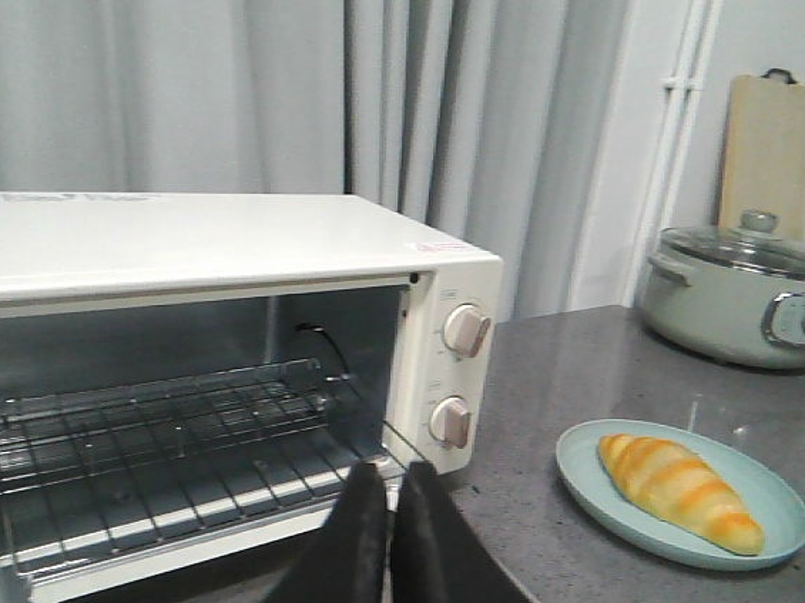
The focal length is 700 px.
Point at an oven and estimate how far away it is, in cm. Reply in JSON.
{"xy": [171, 369], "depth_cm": 62.1}
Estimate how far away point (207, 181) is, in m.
0.672
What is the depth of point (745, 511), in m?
0.553
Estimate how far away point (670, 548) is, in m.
0.512
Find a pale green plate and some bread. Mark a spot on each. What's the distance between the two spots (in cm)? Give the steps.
Pale green plate: at (770, 498), depth ~ 61.3 cm
Bread: at (666, 478), depth ~ 57.3 cm
Offset across the image ~ 10.8 cm
Depth offset = 61.3 - 57.3 = 4.0 cm
Straight-line distance = sqrt(offset across the image**2 + depth offset**2) = sqrt(10.8**2 + 4.0**2) = 11.5 cm
